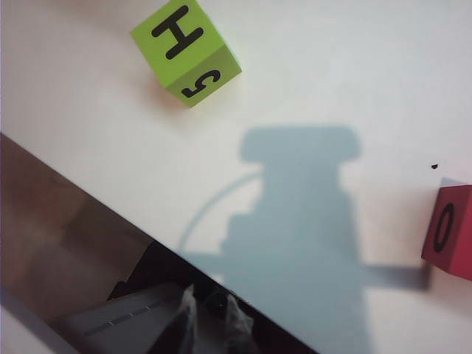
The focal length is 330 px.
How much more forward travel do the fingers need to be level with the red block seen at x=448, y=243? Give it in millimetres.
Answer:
83
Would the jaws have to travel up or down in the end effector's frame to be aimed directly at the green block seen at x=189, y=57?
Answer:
up
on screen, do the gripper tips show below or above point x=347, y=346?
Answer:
above
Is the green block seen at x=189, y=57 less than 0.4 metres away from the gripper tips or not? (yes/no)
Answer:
yes
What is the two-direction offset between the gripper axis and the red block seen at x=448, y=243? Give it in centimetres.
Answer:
right 12.5, down 5.0
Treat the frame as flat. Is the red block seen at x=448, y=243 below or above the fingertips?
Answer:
above
